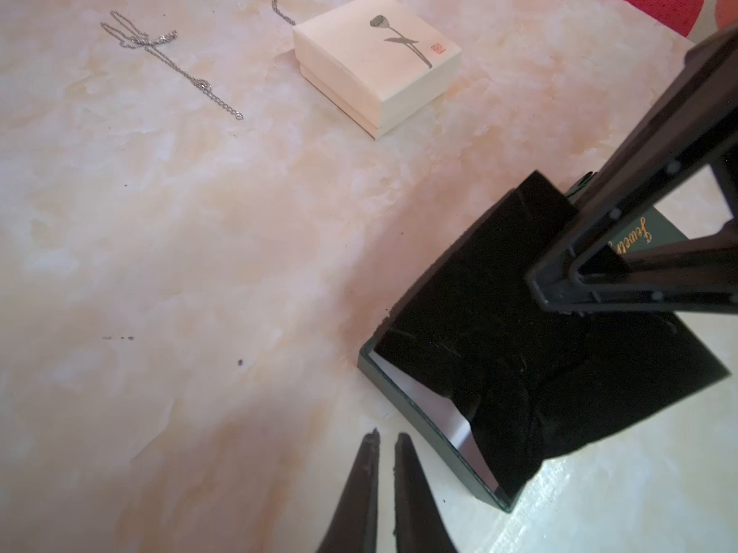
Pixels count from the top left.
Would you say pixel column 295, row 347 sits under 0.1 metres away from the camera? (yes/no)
no
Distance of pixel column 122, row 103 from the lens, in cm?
about 22.1 centimetres
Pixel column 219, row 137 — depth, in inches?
about 8.5 inches
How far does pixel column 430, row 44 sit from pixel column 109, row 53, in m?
about 0.238 metres
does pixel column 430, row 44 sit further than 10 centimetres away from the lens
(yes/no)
yes
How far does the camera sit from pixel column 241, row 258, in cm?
about 18.2 centimetres
